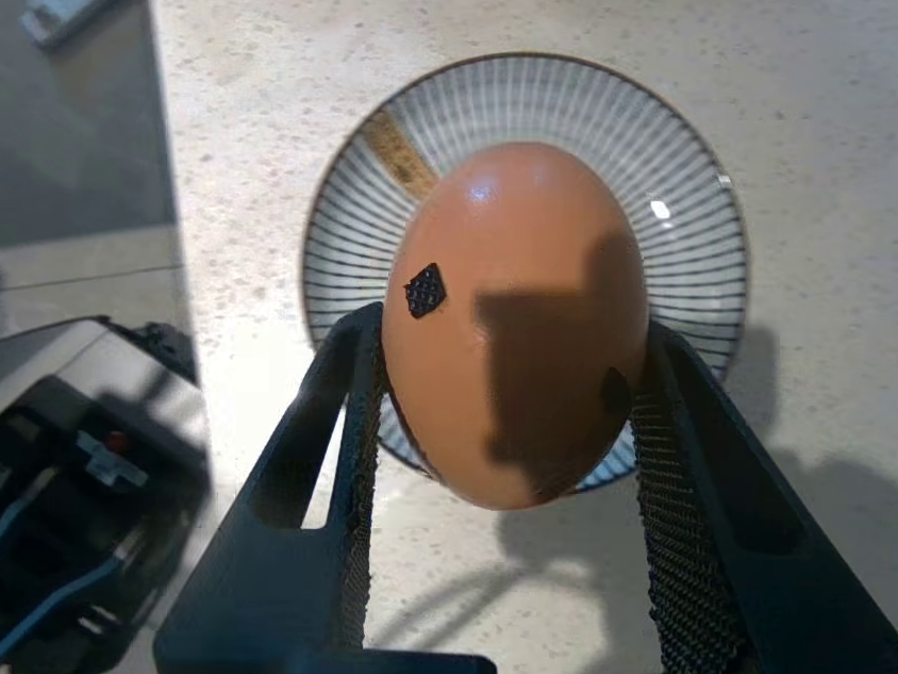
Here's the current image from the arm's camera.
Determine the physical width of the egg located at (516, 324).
Looks like 42 mm.
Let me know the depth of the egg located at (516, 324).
I'd estimate 95 mm.
